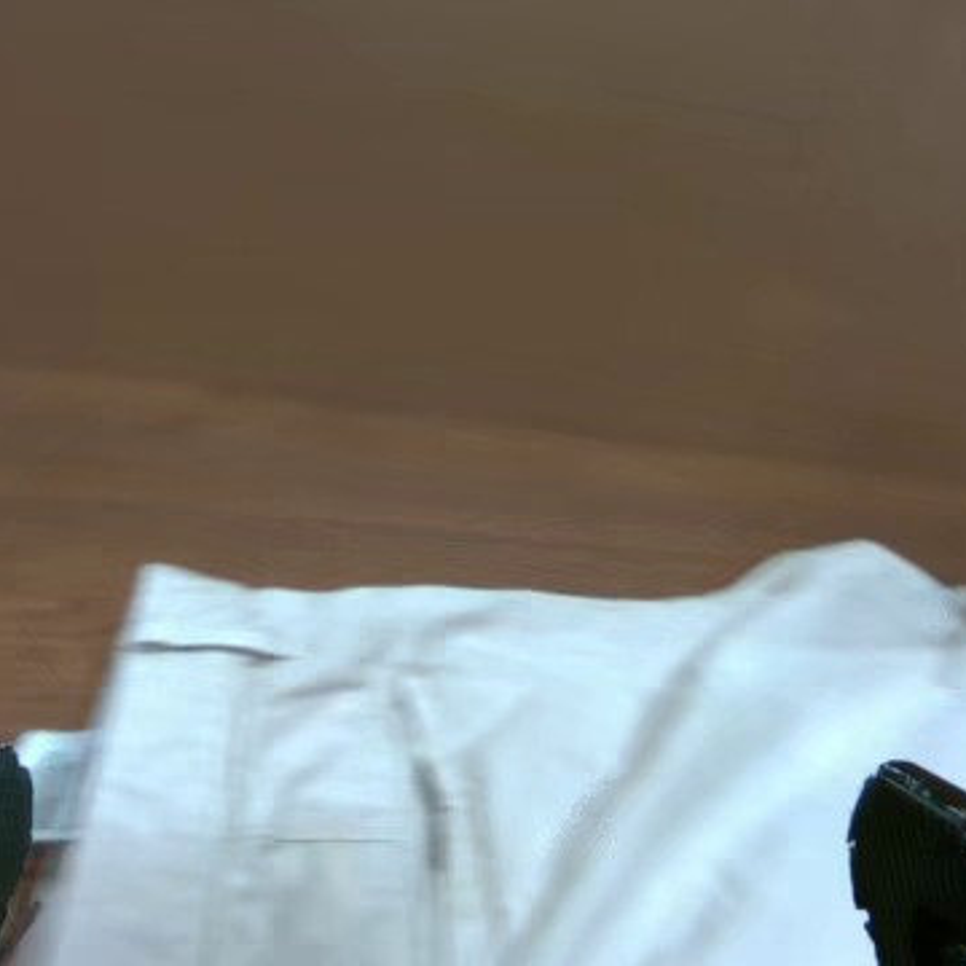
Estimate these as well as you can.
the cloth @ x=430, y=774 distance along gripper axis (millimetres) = 142
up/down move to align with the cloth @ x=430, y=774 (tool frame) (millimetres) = down: 136
